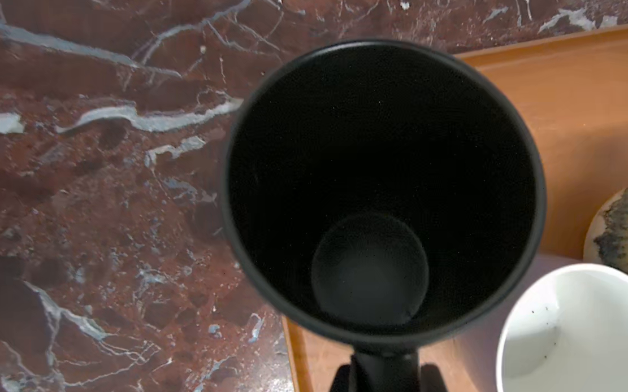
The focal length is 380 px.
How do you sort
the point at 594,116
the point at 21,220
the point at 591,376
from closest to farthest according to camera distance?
the point at 591,376 < the point at 594,116 < the point at 21,220

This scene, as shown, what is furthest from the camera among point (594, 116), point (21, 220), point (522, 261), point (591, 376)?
point (21, 220)

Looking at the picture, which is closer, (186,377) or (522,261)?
(522,261)

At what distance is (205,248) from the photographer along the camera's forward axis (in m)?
0.258

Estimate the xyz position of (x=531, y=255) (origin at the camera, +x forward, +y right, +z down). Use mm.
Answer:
(73, 46, 12)

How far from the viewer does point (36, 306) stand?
264mm

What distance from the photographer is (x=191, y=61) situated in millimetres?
262

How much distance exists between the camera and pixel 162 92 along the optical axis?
263 millimetres

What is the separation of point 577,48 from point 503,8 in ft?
0.197

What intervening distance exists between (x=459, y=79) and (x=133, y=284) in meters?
0.235

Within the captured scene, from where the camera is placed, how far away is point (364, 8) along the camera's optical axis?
0.255 metres

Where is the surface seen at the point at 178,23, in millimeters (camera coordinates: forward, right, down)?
(264, -84, -106)

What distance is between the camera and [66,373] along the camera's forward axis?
26.2 centimetres

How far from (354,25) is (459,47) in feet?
0.246

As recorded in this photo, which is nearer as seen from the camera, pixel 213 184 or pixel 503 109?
pixel 503 109

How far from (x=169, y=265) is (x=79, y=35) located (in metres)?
0.146

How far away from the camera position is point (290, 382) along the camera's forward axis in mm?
251

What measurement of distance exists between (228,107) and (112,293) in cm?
12.5

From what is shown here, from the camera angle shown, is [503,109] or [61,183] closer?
[503,109]

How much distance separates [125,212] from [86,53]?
0.096m

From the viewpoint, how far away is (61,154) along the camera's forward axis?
0.874ft

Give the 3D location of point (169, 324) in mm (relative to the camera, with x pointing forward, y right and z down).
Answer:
(258, -83, 72)

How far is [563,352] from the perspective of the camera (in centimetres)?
22.0
